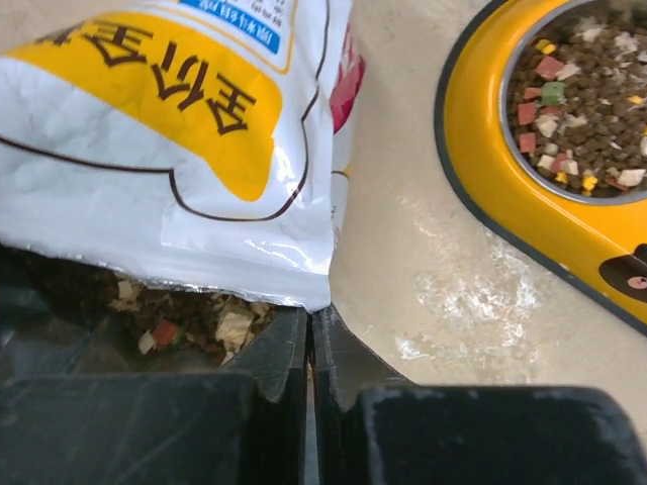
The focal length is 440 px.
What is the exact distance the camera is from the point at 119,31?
112 millimetres

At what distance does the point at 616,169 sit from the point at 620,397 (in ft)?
0.586

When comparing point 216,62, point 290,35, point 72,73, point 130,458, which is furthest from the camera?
point 290,35

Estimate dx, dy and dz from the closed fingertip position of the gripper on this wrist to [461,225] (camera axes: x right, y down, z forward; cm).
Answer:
(11.5, -4.1, 20.4)

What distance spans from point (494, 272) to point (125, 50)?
0.311 meters

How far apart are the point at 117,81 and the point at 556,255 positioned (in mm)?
319

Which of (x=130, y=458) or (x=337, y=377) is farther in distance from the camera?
(x=337, y=377)

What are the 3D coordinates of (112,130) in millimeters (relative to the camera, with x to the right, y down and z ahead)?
(-53, -28, 109)

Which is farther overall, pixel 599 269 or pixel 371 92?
pixel 371 92

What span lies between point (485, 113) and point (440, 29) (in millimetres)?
90

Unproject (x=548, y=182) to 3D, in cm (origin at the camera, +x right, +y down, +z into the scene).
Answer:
(15.2, -4.1, 29.9)

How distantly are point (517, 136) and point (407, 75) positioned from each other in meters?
0.097

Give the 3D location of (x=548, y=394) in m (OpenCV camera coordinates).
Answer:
(0.017, 0.012, 0.034)

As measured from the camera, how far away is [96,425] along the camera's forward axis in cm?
3.1

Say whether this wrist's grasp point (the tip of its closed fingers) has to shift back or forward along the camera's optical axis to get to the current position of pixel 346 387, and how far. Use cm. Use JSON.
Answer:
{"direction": "back", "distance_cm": 7.4}

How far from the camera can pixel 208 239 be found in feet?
0.406

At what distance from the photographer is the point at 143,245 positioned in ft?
0.383

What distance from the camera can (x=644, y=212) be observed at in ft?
0.953

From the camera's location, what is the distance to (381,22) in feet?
1.153

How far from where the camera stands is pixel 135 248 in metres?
0.116

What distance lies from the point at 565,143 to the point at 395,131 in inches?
4.79

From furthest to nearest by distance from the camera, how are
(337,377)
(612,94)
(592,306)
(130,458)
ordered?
(592,306) → (612,94) → (337,377) → (130,458)

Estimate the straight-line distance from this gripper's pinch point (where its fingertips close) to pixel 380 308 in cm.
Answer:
22.4

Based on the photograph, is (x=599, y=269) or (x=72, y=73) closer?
(x=72, y=73)

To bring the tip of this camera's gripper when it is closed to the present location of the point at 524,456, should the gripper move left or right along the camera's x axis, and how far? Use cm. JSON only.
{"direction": "right", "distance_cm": 1.9}

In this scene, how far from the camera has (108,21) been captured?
0.114 metres

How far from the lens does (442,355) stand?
0.359 meters
